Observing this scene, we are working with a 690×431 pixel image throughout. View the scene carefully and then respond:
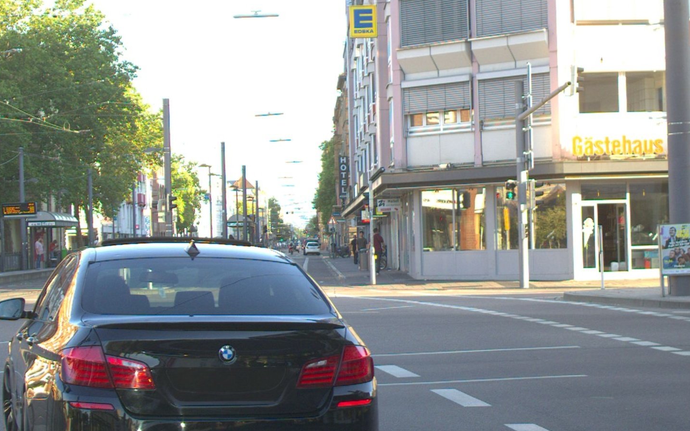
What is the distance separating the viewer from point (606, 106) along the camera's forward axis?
208ft

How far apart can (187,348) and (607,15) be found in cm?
4613

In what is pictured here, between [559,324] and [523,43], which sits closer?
[559,324]

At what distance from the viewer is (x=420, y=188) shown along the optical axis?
6062 cm

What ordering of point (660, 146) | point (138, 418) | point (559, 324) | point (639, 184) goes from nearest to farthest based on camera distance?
point (138, 418)
point (559, 324)
point (660, 146)
point (639, 184)

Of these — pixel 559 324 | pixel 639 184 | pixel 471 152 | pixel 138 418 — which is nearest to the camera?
pixel 138 418

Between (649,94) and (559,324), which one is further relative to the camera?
(649,94)

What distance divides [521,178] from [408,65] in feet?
20.4

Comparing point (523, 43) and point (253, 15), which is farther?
point (253, 15)

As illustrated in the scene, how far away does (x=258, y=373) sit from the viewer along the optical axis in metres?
7.62

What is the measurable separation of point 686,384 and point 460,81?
39.6 metres

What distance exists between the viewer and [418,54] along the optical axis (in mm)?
55889

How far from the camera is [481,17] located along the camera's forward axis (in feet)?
178

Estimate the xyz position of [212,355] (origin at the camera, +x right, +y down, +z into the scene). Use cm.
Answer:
(-62, 65, 765)

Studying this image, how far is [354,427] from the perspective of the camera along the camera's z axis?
776 centimetres

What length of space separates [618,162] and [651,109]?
2.55 meters

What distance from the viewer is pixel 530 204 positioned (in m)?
49.5

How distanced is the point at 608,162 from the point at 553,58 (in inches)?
153

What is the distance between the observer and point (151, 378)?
7.55 metres

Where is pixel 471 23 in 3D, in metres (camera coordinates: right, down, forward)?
(4.22, -6.38, 54.85)

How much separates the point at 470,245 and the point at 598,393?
4061 centimetres

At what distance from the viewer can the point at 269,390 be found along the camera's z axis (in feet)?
25.1

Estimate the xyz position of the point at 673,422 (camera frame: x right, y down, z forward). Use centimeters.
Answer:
(262, 164, 1311)
